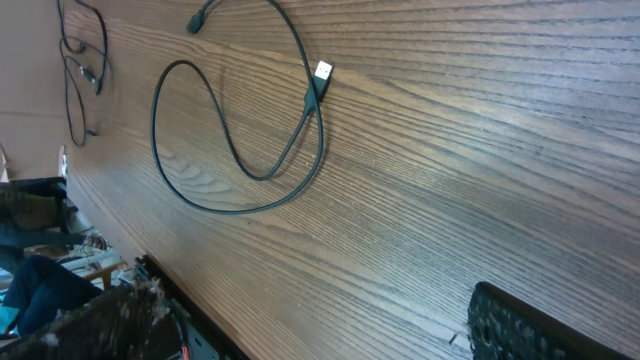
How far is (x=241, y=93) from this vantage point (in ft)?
1.203

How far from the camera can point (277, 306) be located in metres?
0.370

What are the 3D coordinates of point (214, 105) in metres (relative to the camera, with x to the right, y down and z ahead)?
(-0.126, -0.089, 0.398)

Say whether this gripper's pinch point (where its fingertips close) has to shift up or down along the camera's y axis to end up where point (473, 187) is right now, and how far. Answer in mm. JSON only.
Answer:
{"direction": "up", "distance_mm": 28}

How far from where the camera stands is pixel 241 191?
0.386 metres

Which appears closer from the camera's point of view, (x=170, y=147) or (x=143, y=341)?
(x=143, y=341)

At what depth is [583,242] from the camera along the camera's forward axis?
0.196m

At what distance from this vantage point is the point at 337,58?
286mm

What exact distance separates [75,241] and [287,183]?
3.454 m

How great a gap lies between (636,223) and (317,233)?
0.230m

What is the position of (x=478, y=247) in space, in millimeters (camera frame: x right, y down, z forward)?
(116, 50, 233)

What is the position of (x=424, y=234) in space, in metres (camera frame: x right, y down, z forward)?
(0.085, 0.045, 0.256)

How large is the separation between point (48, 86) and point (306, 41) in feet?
2.326

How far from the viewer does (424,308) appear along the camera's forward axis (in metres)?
0.263

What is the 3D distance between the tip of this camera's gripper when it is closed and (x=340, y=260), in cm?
21.9

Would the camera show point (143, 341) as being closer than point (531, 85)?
Yes

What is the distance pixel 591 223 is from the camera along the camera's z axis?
0.633 ft

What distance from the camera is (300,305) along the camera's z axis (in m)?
0.347

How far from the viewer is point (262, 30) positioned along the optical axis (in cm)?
33.7

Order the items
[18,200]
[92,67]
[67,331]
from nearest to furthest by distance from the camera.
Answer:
1. [67,331]
2. [92,67]
3. [18,200]

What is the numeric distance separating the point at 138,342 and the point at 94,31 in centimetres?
69.4

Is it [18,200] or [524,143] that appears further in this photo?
[18,200]

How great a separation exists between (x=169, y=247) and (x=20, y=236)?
3.255 metres

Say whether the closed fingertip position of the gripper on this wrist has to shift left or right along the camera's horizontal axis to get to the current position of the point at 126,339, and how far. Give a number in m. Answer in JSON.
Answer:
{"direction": "left", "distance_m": 0.049}

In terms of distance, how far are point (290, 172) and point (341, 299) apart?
0.442 feet

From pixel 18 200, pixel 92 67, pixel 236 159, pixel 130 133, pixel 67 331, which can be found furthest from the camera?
pixel 18 200

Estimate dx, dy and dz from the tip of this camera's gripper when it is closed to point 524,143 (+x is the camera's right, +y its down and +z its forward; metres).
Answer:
(0.135, -0.057, 0.114)
